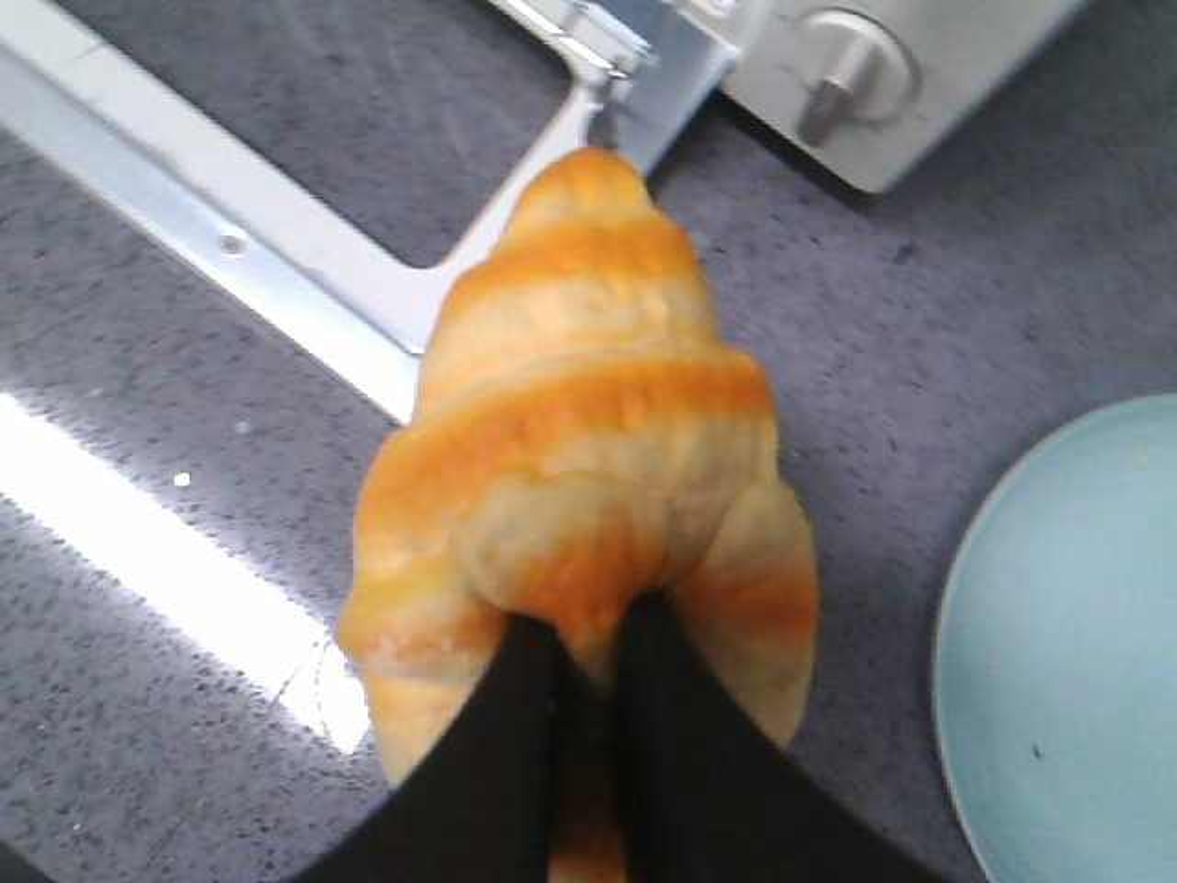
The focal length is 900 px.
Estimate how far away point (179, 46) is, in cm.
31.1
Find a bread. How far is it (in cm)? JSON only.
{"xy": [582, 464], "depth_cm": 10.9}
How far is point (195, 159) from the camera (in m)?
0.275
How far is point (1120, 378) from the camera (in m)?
0.344
